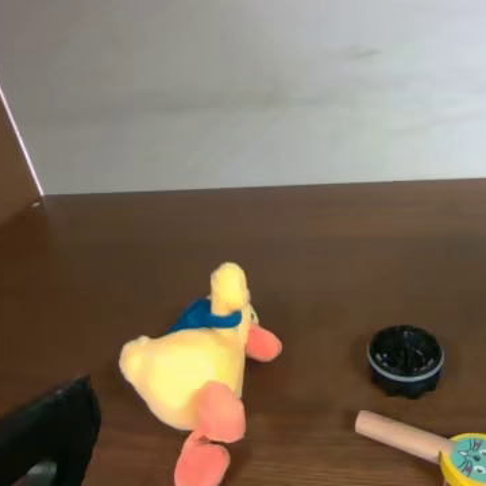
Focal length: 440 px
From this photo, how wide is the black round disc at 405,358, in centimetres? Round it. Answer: 5 centimetres.
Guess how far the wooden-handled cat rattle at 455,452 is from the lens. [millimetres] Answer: 242 millimetres.
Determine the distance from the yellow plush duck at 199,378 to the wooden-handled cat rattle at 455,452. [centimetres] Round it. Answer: 15 centimetres.
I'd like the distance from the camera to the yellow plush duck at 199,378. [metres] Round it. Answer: 0.27 metres.
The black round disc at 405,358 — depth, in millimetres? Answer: 303 millimetres.
